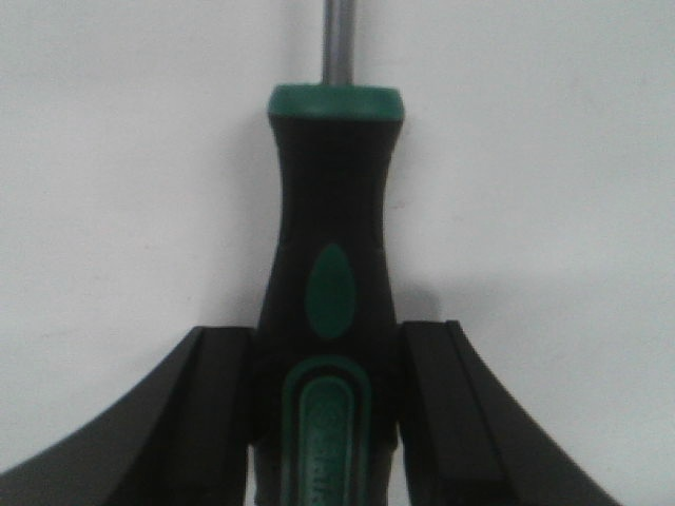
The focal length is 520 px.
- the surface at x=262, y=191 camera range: 119 mm
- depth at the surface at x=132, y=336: 126 mm
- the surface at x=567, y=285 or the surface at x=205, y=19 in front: the surface at x=205, y=19
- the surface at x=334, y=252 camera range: 95 mm
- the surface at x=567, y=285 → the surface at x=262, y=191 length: 77 mm
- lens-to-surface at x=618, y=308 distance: 130 mm
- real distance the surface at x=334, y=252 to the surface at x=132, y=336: 61 mm
